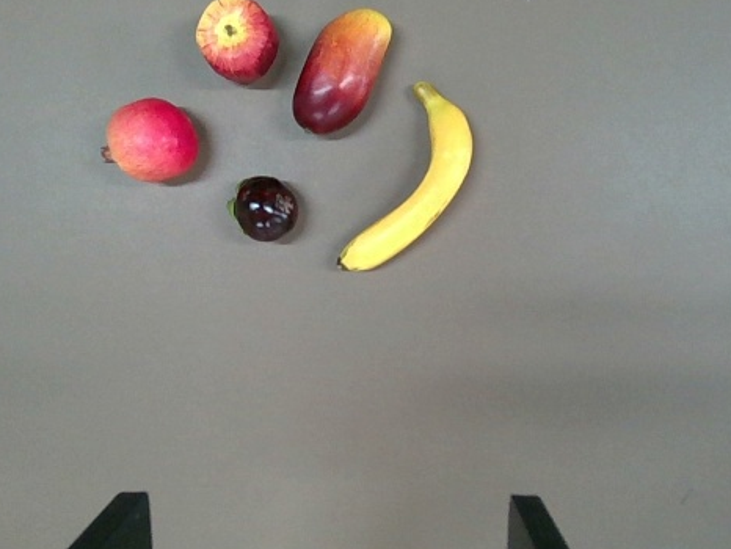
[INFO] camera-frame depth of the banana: 563mm.
